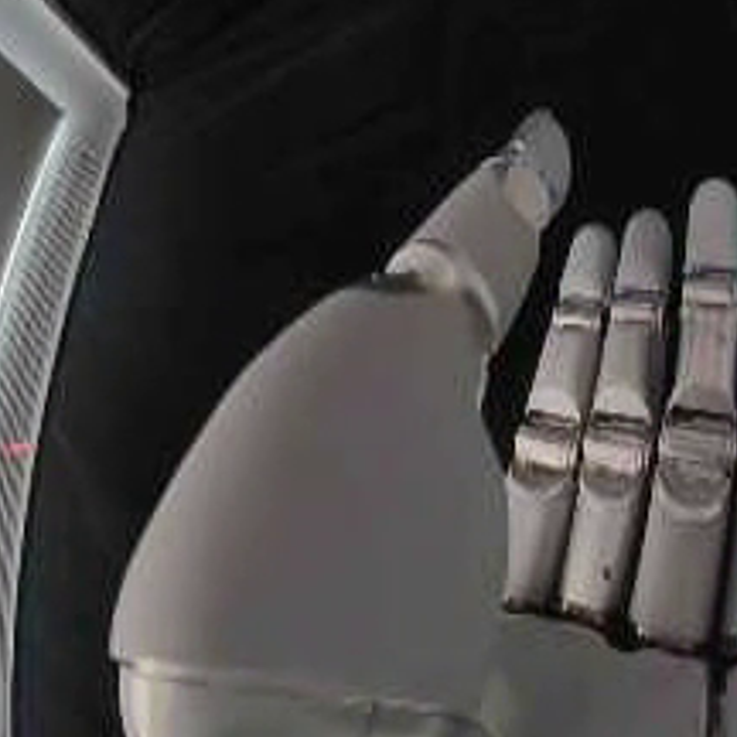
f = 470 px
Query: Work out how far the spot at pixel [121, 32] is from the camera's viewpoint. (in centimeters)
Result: 132.5cm or so.
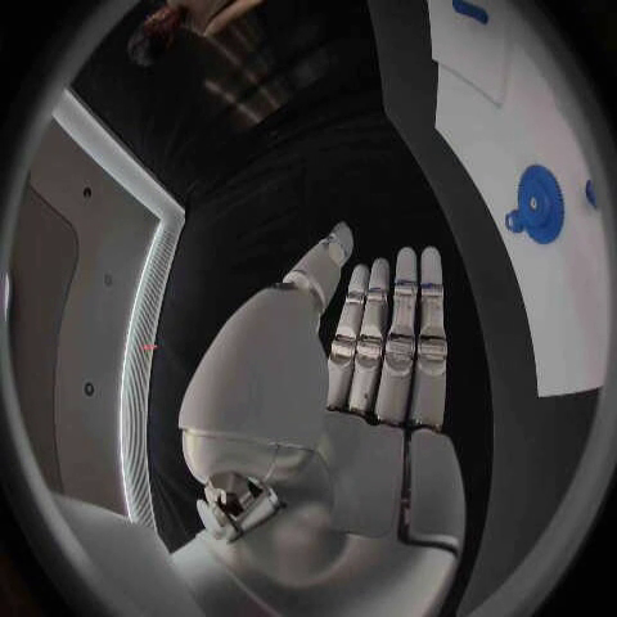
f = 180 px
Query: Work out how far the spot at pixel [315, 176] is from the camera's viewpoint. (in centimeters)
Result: 76.9cm or so.
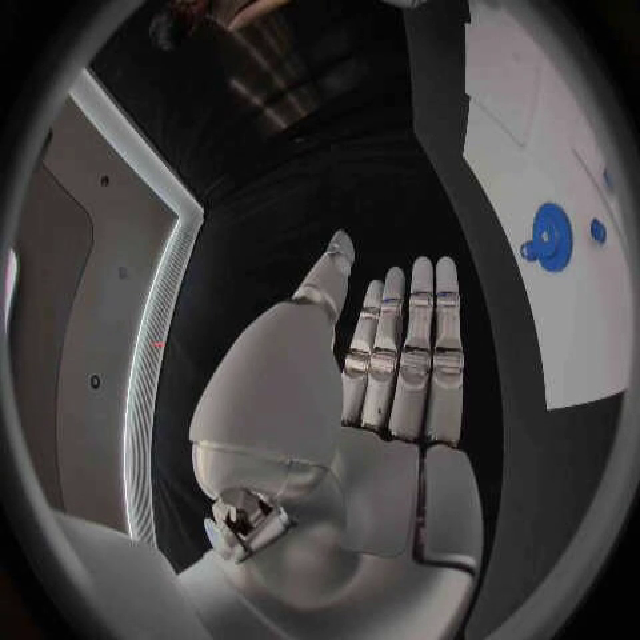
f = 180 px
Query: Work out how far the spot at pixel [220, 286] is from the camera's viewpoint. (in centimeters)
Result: 93.4cm or so.
